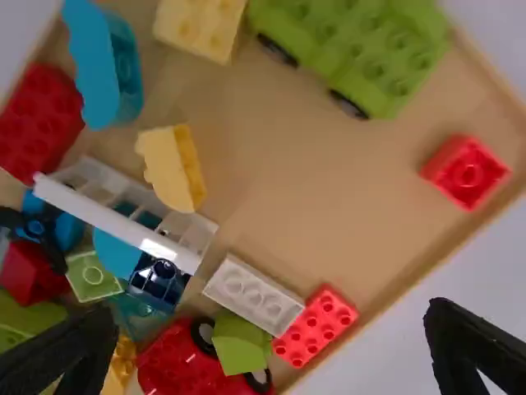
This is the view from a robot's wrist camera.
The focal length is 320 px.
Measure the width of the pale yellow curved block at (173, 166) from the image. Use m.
0.031 meters
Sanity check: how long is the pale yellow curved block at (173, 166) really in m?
0.047 meters
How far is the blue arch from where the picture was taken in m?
0.156 meters
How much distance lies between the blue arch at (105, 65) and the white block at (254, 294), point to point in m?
0.155 meters
